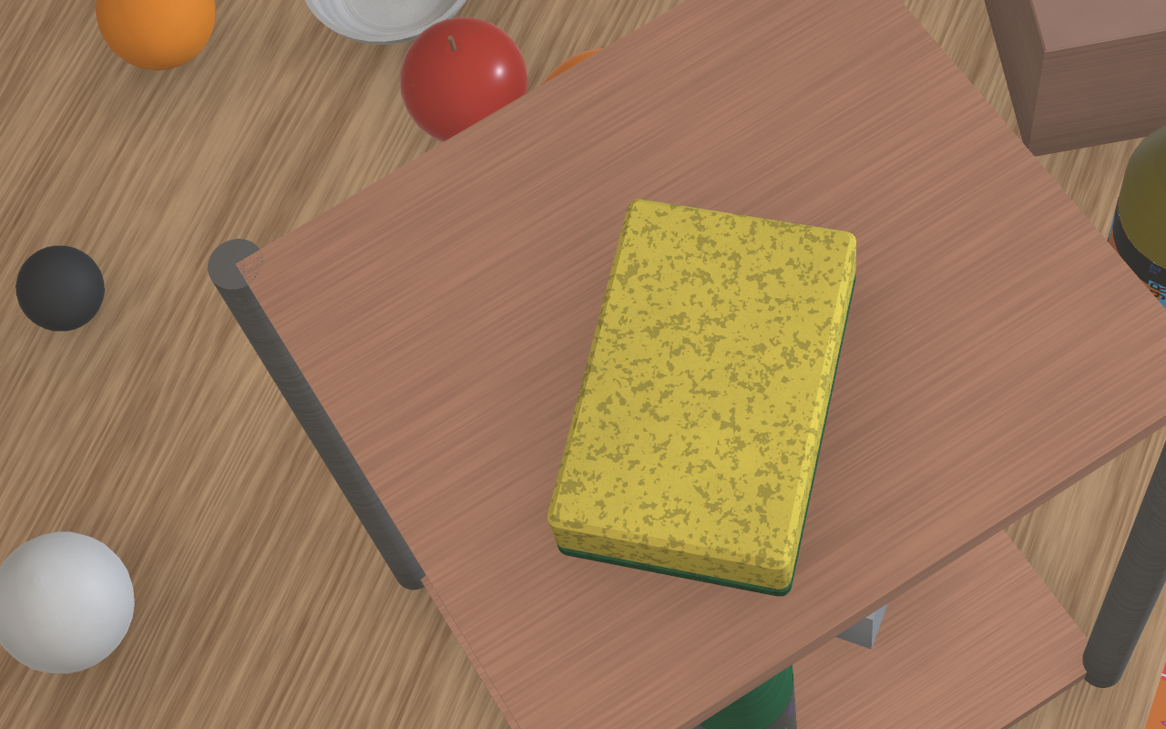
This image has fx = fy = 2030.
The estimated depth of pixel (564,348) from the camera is 64.0 cm.
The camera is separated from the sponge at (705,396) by 59.7 cm.
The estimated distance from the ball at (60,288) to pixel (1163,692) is 101.4 cm.
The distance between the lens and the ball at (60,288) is 98.9 cm.
